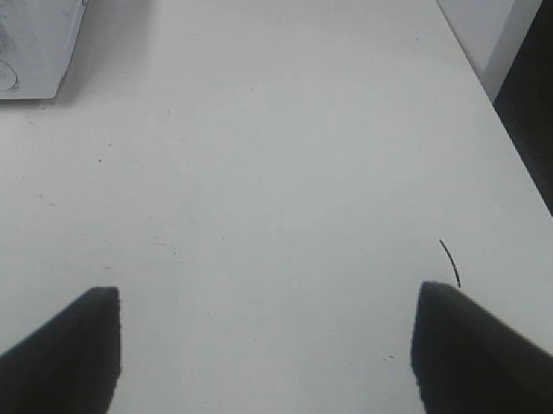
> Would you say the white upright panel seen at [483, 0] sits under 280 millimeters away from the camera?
No.
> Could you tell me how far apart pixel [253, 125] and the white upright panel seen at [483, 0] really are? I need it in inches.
11
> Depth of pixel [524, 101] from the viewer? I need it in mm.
1710
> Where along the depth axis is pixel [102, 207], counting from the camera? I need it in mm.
444
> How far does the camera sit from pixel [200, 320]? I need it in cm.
38
